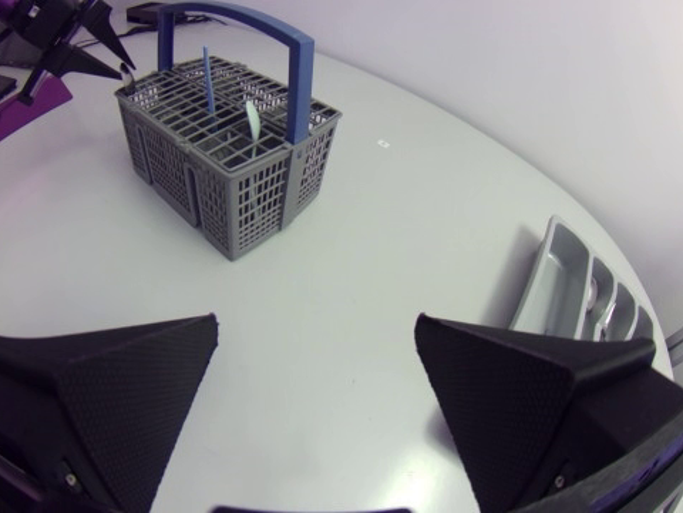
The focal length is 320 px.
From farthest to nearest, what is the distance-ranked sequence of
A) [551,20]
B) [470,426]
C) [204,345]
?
[551,20] > [204,345] > [470,426]

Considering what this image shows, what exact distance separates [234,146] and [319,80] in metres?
0.454

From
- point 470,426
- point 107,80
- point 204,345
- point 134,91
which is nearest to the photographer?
point 470,426

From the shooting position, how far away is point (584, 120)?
490mm

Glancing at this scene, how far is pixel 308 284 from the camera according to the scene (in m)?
0.320

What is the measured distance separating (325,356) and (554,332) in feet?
0.958

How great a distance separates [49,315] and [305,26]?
0.838 metres

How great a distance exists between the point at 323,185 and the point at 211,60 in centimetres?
22.5

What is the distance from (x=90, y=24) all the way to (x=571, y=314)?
61.3 cm

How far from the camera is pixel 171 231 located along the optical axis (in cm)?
31.6

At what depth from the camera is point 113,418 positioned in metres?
0.046

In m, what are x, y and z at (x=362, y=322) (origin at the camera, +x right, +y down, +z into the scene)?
(0.020, 0.064, 0.309)

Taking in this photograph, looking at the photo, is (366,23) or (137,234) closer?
(137,234)

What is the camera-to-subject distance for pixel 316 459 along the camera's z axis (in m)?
0.225

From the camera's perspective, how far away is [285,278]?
0.317 metres

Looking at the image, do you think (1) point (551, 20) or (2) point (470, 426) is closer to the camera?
(2) point (470, 426)

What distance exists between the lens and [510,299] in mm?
368

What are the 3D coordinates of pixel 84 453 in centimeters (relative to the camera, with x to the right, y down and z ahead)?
(-4.3, 3.6, 3.5)

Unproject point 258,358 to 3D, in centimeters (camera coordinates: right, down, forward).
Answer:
(-7.1, 8.9, 26.5)

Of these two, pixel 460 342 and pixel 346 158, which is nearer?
pixel 460 342

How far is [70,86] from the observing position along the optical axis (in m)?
0.454

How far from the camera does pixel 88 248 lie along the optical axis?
0.905 feet

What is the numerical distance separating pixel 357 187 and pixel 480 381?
1.227 ft
